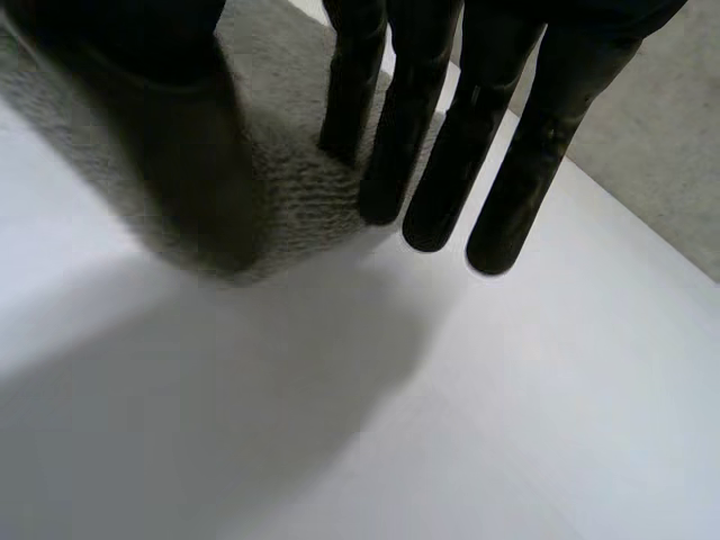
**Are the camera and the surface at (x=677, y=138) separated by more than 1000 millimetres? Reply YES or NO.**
NO

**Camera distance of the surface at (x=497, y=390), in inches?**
~7.3 inches

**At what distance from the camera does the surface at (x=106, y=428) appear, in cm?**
~11.6 centimetres

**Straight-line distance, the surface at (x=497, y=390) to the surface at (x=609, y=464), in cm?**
~5.7 centimetres

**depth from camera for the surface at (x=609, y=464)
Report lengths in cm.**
~18.6 centimetres

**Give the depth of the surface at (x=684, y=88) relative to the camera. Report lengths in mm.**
~518 millimetres

